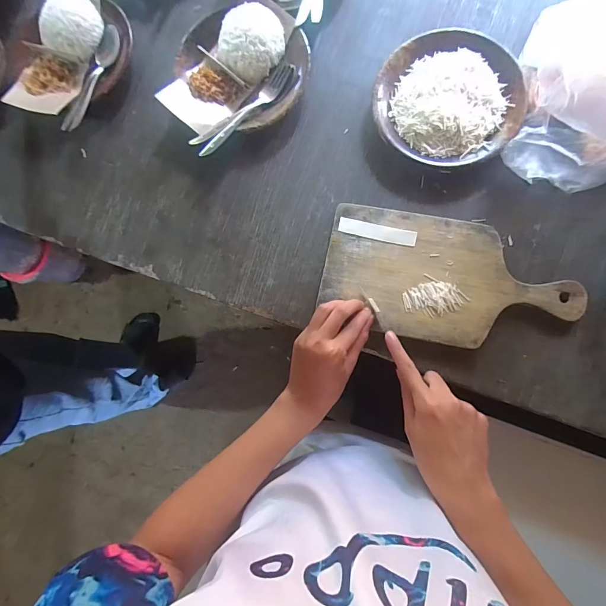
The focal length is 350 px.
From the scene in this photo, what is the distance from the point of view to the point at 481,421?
36.2 cm

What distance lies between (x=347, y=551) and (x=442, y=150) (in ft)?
1.489

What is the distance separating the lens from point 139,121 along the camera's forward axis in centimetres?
52.7

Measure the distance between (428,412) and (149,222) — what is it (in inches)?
17.52

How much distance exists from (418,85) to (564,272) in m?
0.304

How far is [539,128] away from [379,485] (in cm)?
45.7

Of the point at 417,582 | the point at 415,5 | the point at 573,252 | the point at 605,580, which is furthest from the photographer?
the point at 605,580

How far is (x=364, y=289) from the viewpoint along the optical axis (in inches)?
17.71

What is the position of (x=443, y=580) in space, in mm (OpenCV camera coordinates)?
(106, 209, 262)

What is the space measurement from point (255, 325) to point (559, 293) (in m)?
1.170

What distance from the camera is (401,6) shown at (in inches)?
19.79

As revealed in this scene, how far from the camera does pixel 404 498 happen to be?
35.1 cm

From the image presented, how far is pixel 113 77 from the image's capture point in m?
0.525

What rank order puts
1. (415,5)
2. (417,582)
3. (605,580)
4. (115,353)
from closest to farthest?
1. (417,582)
2. (415,5)
3. (605,580)
4. (115,353)

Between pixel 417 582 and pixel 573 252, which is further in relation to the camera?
pixel 573 252

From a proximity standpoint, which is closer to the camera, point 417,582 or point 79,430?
point 417,582

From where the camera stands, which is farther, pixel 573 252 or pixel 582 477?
pixel 582 477

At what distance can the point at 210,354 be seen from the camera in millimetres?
1462

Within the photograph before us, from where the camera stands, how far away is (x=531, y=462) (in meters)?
0.653

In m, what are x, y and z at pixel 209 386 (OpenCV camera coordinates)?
(-0.397, 0.357, 1.480)

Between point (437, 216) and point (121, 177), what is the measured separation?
18.10 inches

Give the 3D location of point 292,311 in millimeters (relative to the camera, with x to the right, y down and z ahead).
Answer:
(-15, 12, 470)

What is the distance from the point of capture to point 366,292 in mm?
449
